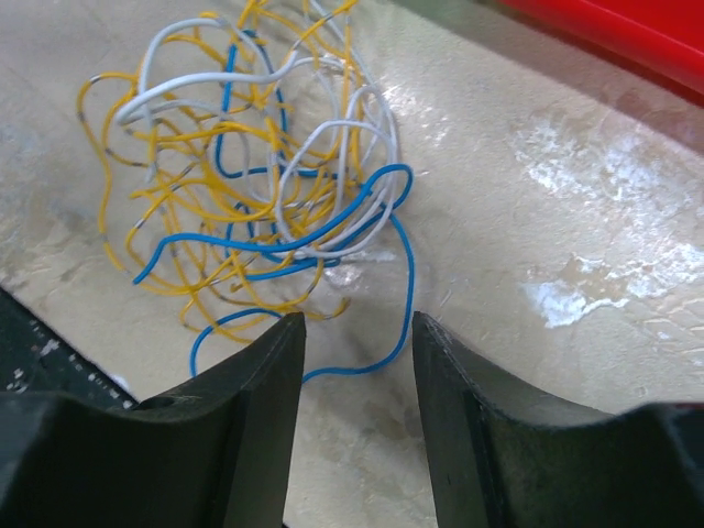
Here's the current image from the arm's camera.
(1) Hey, is the red plastic bin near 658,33 within 52 mm of your fingertips right now?
(a) No
(b) Yes
Solution: a
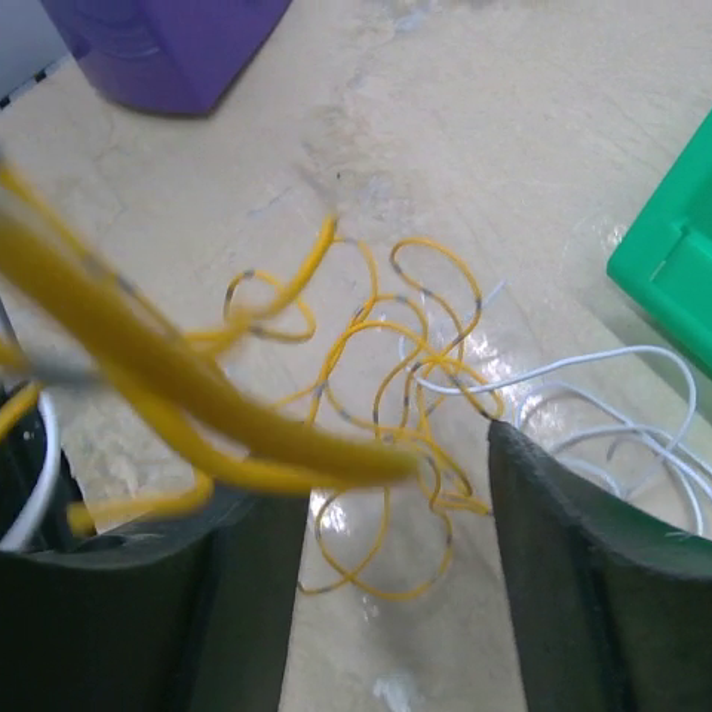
(2) Hey, is the glossy green plastic bin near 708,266 within 200 mm of your fingertips right now?
(a) No
(b) Yes
Solution: b
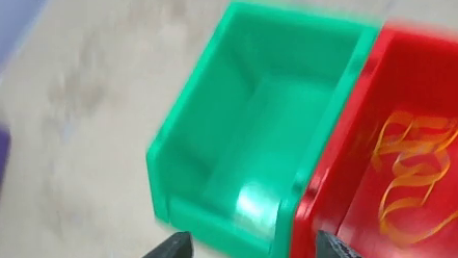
(3) Hey, is the glossy green plastic bin near 237,148 within 90 mm of your fingertips right now?
(a) Yes
(b) No
Solution: b
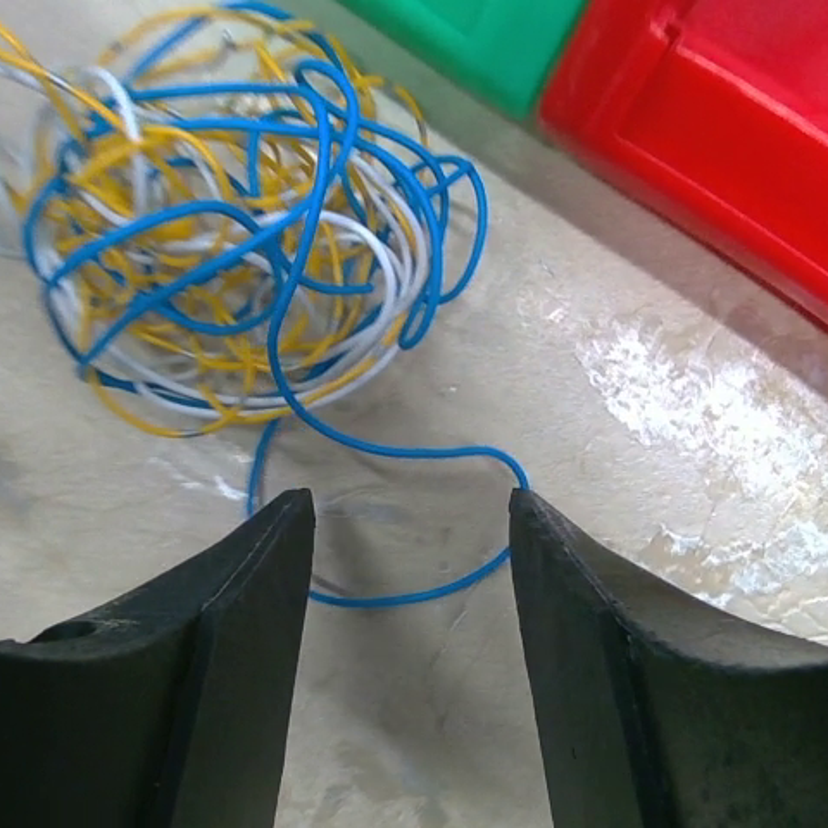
(4) Hey, is the glossy green plastic bin near 495,47 within 63 mm of your fingertips right now?
(a) No
(b) Yes
Solution: a
